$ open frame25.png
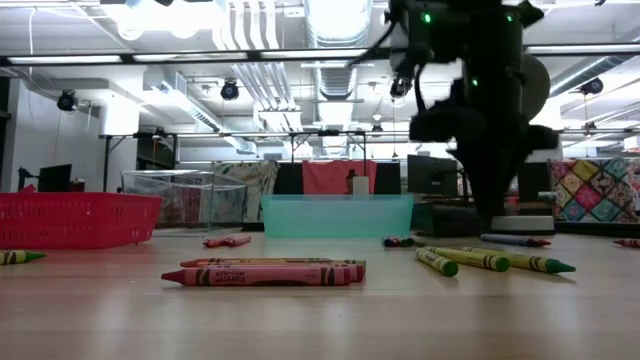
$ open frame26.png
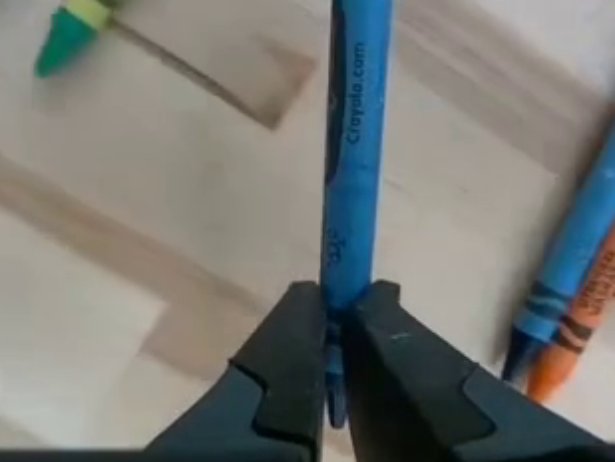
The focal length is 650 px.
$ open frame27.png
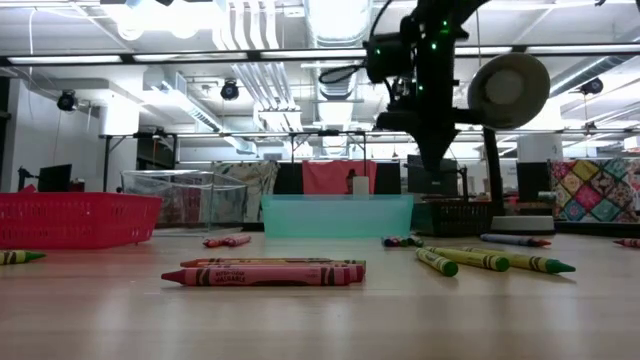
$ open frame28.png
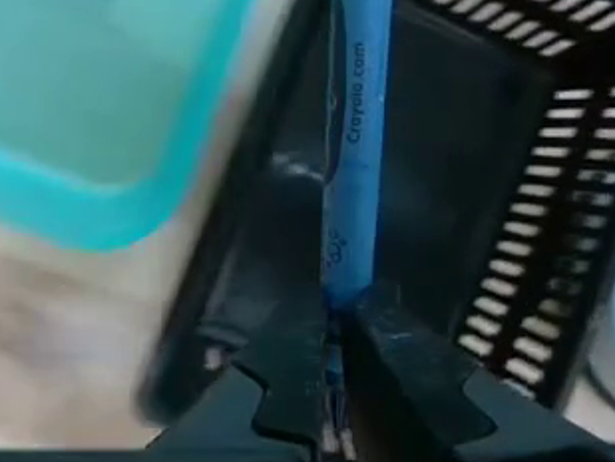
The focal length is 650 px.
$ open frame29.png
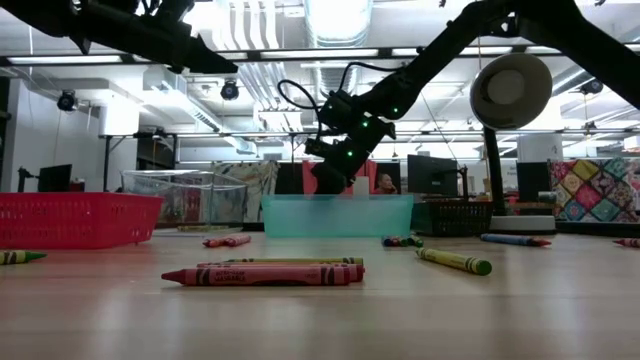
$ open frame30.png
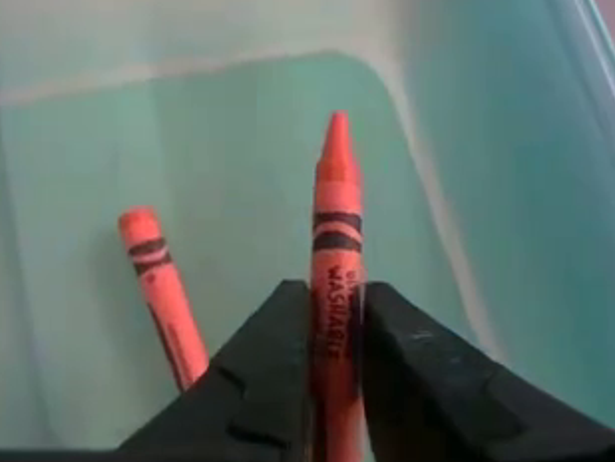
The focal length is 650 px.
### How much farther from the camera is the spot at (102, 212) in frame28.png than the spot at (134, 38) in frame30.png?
3.3 centimeters

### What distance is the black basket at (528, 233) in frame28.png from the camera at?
Roughly 21.6 centimeters

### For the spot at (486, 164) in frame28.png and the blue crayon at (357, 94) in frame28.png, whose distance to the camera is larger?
The spot at (486, 164) in frame28.png

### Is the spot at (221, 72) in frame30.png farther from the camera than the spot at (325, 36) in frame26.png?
Yes

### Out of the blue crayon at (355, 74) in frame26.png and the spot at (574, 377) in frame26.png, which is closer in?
The blue crayon at (355, 74) in frame26.png

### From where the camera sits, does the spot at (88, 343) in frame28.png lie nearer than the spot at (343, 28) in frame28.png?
No

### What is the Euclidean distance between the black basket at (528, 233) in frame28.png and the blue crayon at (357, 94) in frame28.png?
Roughly 14.3 centimeters

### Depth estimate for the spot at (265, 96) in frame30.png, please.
Roughly 17.1 centimeters

